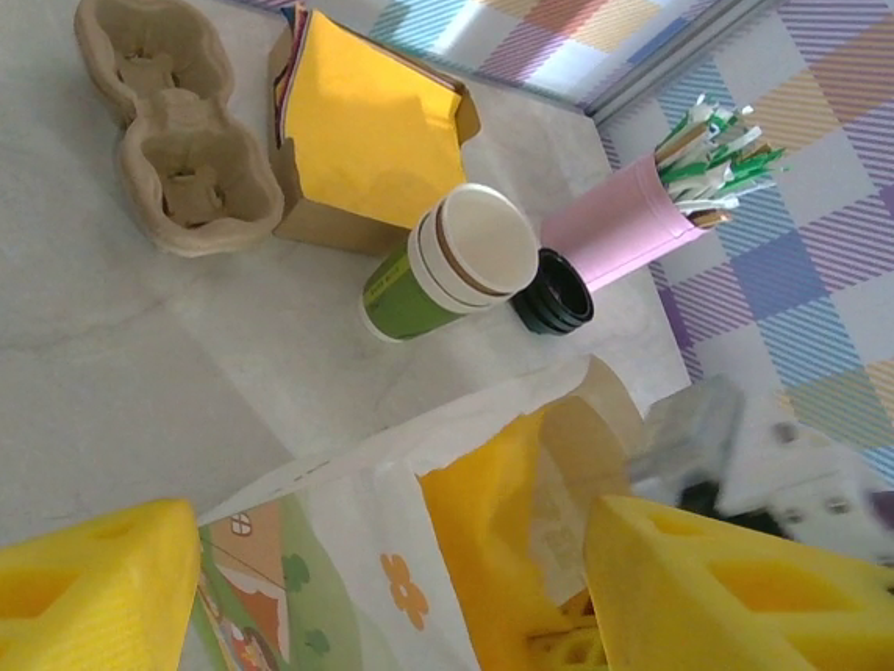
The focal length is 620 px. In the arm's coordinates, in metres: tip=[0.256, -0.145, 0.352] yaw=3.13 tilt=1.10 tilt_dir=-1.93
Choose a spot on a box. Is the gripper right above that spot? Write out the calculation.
Box: pixel (360, 208)
Spot straight below the gripper: (51, 624)
Gap right in the image ≈ 0.149 m
Gap up in the image ≈ 0.302 m
Image right, in the arm's axes = (cos(yaw), sin(yaw)) = (cos(3.13), sin(3.13)) = (-1.000, 0.012)
Image up, in the arm's axes = (-sin(yaw), cos(yaw)) = (-0.012, -1.000)
Move = gap right × image right + gap up × image up = 0.149 × (-1.000, 0.012) + 0.302 × (-0.012, -1.000) = (-0.153, -0.300) m
New position = tip + move = (0.256, -0.145) + (-0.153, -0.300) = (0.103, -0.445) m
Distance to move = √((-0.153)² + (-0.300)²) = 0.337 m
Lined up (within 0.02 m)? 0.337 ≥ 0.02, so no
